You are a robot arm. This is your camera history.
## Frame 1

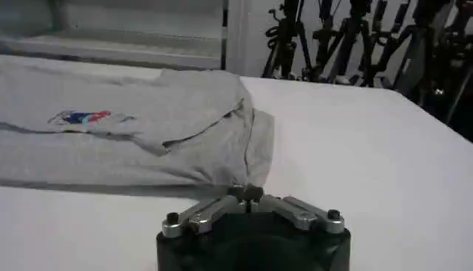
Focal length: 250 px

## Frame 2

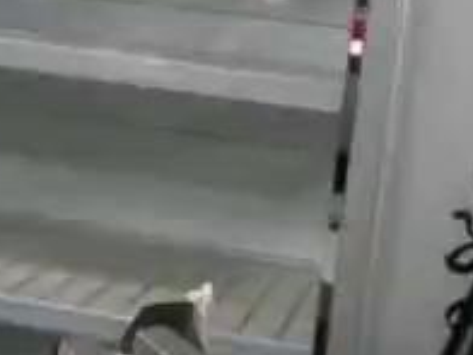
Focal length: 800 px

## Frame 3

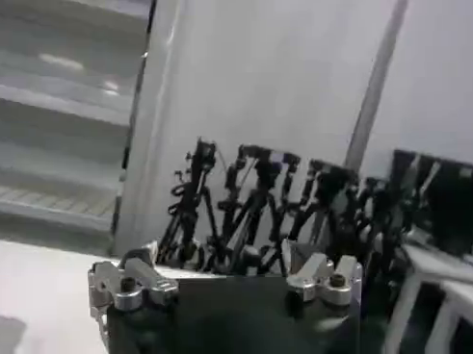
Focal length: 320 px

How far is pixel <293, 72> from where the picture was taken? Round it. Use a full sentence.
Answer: The z-distance from the camera to pixel <293, 72> is 1.64 meters.
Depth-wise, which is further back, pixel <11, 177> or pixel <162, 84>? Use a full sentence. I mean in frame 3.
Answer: When pixel <11, 177> and pixel <162, 84> are compared by camera distance, the farther is pixel <162, 84>.
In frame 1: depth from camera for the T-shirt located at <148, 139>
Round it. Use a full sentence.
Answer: Looking through the camera, the T-shirt located at <148, 139> is about 0.32 meters away.
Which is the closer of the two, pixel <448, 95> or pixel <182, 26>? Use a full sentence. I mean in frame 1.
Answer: From the camera's viewpoint, the closer of pixel <448, 95> and pixel <182, 26> is pixel <448, 95>.
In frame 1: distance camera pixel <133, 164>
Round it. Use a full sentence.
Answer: Seen from the camera, pixel <133, 164> lies at a depth of 0.28 meters.
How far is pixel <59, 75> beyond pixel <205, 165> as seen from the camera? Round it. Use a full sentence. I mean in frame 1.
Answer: The depth of pixel <59, 75> exceeds that of pixel <205, 165> by 0.24 meters.
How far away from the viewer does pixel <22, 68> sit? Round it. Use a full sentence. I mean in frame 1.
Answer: Measured from the camera, pixel <22, 68> is 0.53 meters away.
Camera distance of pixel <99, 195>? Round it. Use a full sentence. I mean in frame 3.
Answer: The z-distance from the camera to pixel <99, 195> is 1.30 meters.
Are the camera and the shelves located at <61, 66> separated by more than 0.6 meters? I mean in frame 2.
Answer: yes
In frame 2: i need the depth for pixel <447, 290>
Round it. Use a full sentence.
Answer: The camera is separated from pixel <447, 290> by 1.53 meters.
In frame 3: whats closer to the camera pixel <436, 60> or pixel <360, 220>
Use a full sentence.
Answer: Of pixel <436, 60> and pixel <360, 220>, the lower depth value goes to pixel <360, 220>.
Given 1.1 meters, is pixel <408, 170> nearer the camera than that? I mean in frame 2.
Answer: no
